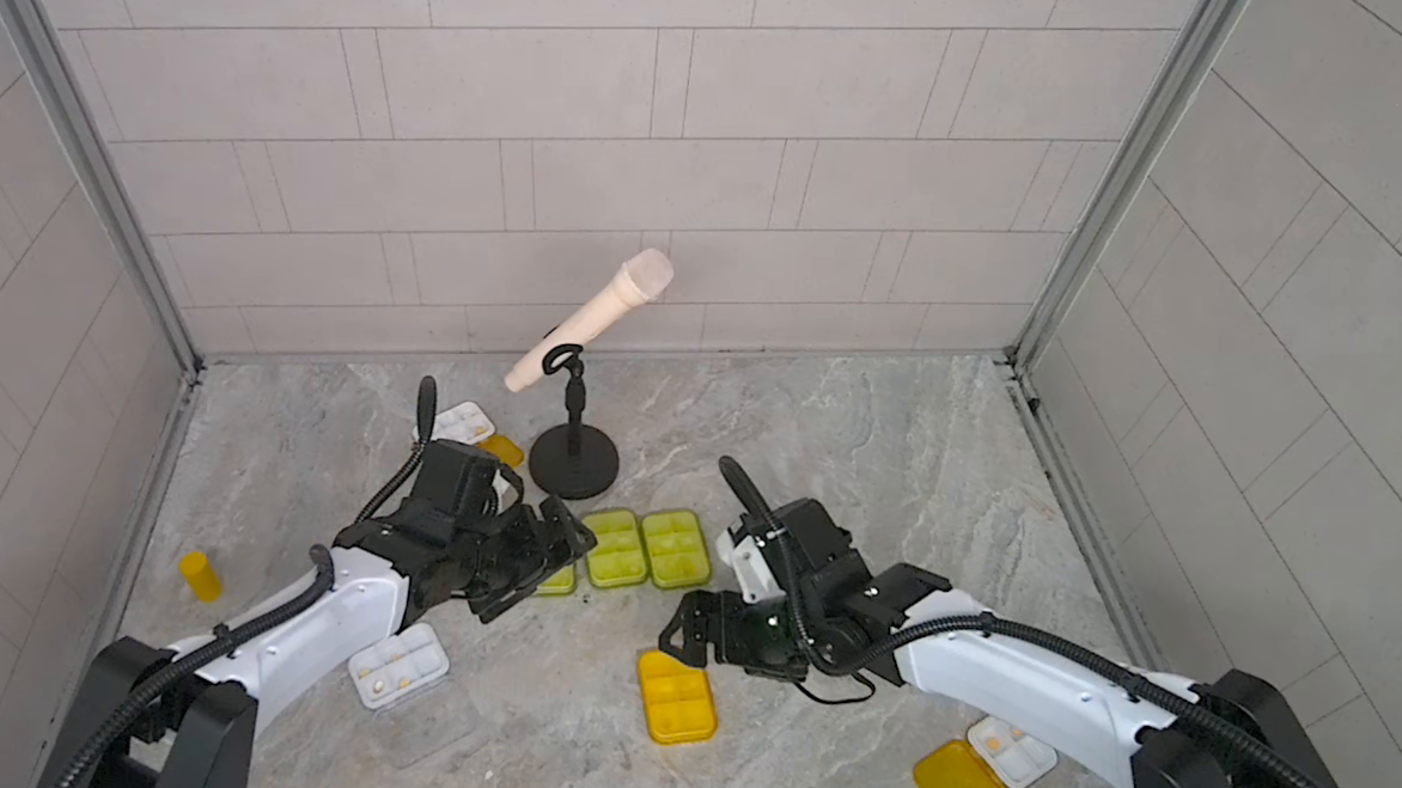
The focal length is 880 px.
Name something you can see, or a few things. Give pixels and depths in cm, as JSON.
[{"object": "clear pillbox white tray", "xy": [410, 688], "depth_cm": 90.2}, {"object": "beige microphone", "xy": [584, 322], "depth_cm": 91.9}, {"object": "yellow pillbox", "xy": [955, 776], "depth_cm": 86.0}, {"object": "black microphone stand", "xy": [577, 459], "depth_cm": 110.2}]
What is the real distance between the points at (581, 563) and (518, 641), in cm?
11.5
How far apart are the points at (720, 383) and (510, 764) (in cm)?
58.4
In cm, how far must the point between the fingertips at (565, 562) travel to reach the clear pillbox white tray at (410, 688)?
20.6
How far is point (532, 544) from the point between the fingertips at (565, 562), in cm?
10.7
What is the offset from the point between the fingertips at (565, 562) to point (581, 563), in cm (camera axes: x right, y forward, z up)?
1.8, 12.1, -2.0
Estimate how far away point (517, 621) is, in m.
0.968
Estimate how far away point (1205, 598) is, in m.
0.933
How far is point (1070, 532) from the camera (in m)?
1.053
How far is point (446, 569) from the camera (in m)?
0.673
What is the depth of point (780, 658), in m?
0.758
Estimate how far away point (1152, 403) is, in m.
1.012
